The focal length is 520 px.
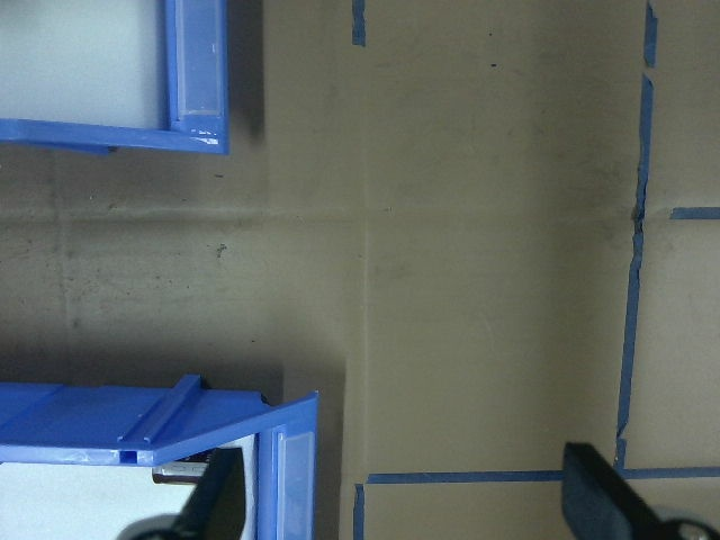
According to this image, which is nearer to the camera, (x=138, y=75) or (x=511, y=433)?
(x=138, y=75)

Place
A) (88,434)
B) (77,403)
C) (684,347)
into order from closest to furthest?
(88,434), (77,403), (684,347)

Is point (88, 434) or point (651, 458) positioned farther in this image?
point (651, 458)

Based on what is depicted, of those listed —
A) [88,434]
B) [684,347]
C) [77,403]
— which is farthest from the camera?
[684,347]

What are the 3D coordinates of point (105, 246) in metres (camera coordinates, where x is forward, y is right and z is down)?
(0.436, -0.217, -0.019)

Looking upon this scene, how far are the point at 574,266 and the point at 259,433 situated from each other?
0.297 m

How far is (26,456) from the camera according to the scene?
317 millimetres

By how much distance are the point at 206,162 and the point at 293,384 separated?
203 millimetres

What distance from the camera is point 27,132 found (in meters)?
0.295

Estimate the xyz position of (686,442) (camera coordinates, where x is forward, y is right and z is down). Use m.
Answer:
(0.478, 0.298, 0.160)

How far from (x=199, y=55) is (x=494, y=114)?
0.233m

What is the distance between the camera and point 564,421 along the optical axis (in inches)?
18.55

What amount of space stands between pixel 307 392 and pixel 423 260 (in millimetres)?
155

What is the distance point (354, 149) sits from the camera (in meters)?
0.430

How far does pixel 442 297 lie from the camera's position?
1.479ft

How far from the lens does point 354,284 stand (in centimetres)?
44.7

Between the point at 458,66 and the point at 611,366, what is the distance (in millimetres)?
293

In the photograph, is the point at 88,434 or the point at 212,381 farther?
the point at 212,381

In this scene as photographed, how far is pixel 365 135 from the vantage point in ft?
1.407

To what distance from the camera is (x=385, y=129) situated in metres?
0.429

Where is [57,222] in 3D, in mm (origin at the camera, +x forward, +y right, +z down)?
(431, -255, -39)

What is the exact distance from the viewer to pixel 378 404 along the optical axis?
464 mm

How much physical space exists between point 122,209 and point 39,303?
10.9 centimetres
